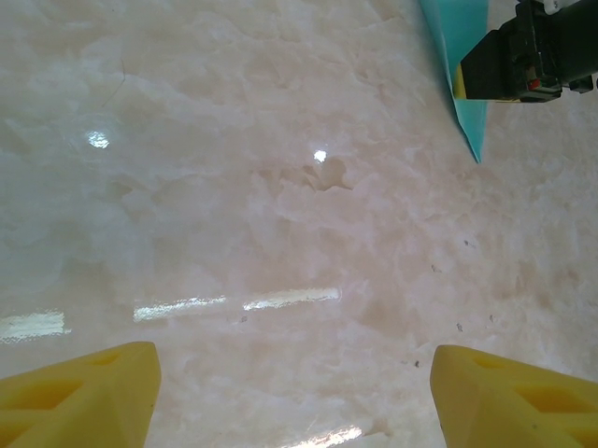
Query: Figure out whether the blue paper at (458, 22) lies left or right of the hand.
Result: right
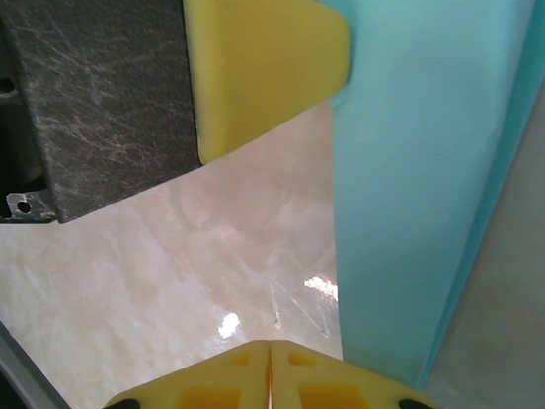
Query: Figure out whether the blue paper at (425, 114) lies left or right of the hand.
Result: right
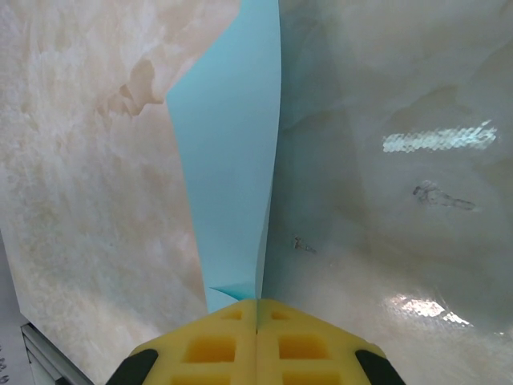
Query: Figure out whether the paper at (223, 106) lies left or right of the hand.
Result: left
